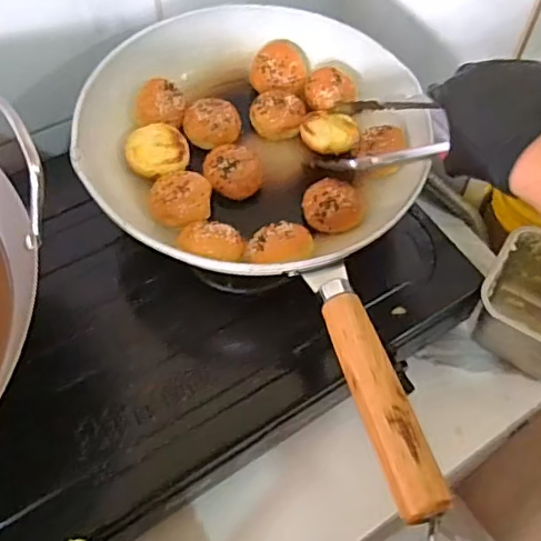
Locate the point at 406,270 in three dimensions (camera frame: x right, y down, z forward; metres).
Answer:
(0.136, -0.001, 0.611)

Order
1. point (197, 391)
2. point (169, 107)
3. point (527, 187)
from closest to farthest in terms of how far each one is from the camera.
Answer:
point (527, 187) < point (197, 391) < point (169, 107)

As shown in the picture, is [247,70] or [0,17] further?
[247,70]

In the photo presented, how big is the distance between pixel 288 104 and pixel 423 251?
197 millimetres

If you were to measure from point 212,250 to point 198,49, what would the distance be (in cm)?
24.0

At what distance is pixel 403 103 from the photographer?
527 mm

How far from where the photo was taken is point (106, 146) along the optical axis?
55.6 cm

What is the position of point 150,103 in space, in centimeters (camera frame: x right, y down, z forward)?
(-11.1, -15.7, 58.3)

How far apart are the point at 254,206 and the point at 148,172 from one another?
0.101 m

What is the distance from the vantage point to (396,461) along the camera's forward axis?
37.0cm

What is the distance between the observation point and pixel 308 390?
55.3cm

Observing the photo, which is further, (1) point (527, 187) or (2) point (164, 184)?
(2) point (164, 184)

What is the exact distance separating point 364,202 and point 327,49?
0.181 meters

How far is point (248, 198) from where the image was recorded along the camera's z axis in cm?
58.1

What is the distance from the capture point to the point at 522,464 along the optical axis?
1.039 meters

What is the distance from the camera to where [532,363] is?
0.597 metres

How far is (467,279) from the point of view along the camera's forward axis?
583 mm

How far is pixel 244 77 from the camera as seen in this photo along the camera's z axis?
64.5 centimetres

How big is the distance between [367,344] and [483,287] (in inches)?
8.28

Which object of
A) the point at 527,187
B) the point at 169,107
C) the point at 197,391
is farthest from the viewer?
the point at 169,107

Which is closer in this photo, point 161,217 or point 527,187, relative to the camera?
point 527,187

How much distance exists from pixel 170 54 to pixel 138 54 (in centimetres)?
3.4

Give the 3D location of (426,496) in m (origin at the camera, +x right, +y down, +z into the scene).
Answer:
(0.089, 0.127, 0.355)
